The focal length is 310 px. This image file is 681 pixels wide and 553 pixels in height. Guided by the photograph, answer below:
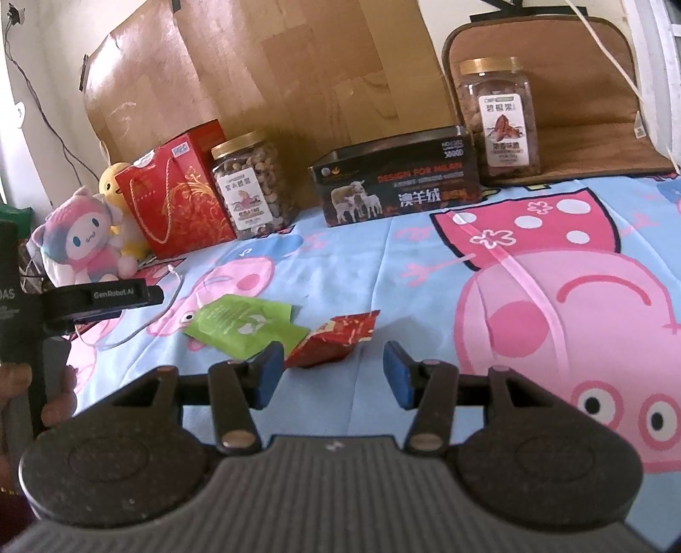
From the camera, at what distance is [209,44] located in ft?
1.402

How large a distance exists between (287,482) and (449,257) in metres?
0.240

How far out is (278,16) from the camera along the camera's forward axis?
385mm

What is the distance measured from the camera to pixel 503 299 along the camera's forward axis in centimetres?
19.4

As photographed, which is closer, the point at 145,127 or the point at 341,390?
the point at 341,390

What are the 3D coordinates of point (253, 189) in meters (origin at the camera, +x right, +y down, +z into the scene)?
(-0.110, -0.119, 0.429)

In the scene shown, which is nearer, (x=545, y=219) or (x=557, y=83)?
(x=545, y=219)

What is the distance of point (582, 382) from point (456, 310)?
0.099 metres

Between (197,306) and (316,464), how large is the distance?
0.316 m

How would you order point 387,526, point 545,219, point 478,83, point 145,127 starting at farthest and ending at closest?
point 145,127 → point 478,83 → point 545,219 → point 387,526

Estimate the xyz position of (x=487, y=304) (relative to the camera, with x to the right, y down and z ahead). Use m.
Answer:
(0.105, 0.021, 0.196)

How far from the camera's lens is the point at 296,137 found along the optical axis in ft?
1.674

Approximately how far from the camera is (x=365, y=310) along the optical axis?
9.27 inches

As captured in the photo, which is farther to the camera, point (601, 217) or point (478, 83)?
point (478, 83)

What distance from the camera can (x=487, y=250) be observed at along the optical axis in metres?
0.246

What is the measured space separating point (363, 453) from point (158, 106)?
2.283 feet

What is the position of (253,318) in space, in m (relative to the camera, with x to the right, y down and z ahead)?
(-0.067, 0.039, 0.264)

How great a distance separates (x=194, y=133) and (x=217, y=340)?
33.2 cm

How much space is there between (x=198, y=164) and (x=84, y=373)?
334 millimetres

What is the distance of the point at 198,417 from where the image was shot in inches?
7.12

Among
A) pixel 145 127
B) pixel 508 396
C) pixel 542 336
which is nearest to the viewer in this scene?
pixel 508 396

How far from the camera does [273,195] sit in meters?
0.442

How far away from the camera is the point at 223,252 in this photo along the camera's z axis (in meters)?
0.456
